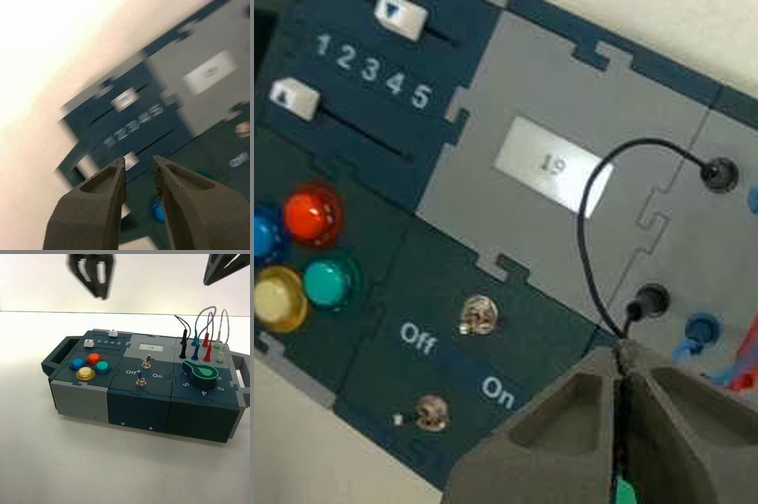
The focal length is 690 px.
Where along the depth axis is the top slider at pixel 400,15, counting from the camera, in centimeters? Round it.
30 centimeters
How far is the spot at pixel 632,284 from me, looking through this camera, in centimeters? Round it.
28 centimeters
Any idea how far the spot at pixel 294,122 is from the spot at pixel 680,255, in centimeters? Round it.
20 centimeters
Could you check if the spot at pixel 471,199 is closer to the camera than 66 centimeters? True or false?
true
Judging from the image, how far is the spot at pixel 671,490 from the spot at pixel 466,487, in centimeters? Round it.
4 centimeters
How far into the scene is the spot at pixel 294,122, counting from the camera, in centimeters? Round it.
35 centimeters
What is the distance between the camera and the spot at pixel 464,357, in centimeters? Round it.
32 centimeters
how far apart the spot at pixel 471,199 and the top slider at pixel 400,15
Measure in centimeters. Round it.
8 centimeters
